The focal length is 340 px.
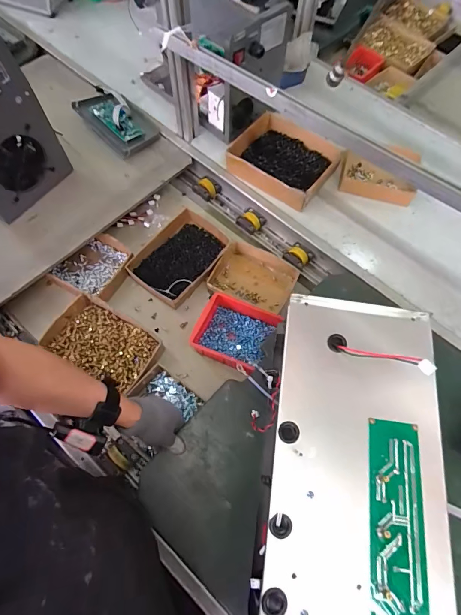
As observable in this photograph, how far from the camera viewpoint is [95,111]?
2.889ft

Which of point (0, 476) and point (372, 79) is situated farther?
point (372, 79)

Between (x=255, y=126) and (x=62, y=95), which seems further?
(x=62, y=95)

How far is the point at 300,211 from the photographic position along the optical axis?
81.0cm

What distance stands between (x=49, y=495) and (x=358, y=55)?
4.691ft

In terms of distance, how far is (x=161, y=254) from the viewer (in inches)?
32.76

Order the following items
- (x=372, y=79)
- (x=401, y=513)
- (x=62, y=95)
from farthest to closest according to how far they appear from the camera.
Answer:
(x=372, y=79) → (x=62, y=95) → (x=401, y=513)

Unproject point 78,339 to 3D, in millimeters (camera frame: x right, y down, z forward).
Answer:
(-321, 72, 725)

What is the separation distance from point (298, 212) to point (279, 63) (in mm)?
349

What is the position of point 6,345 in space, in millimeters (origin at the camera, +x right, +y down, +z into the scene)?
(-254, 45, 391)

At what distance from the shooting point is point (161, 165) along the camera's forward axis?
0.875 meters

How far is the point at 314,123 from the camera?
593 millimetres

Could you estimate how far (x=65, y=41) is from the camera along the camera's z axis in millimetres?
1134

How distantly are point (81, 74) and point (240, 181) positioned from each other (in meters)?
0.557

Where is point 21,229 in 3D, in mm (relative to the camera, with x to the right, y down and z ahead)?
(-463, -168, 780)

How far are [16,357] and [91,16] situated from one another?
4.025 feet

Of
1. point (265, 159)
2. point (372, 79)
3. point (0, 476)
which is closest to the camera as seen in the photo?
point (0, 476)

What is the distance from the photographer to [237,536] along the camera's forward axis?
1.723 ft

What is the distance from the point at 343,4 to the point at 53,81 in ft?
3.229

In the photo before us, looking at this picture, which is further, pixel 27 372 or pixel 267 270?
pixel 267 270

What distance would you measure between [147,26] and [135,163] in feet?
1.894

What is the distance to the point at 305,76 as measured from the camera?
3.372 ft

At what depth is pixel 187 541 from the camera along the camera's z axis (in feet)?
1.746
